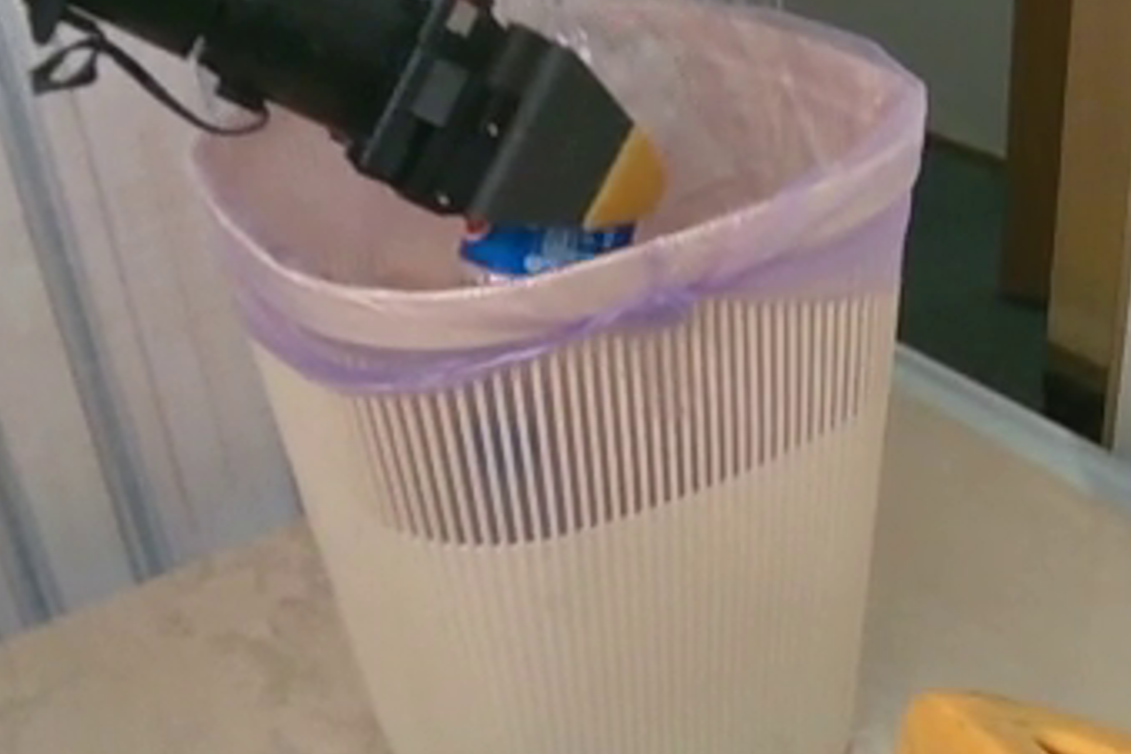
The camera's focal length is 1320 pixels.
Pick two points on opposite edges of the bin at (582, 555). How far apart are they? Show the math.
Physical size: about 23.1 cm
Opposite edges: (313, 539), (896, 346)
Size in the image = sqrt((896 - 313)^2 + (539 - 346)^2) = 614 px
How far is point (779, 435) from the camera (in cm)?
46.1
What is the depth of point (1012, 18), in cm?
219.3
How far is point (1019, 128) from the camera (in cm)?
220.2
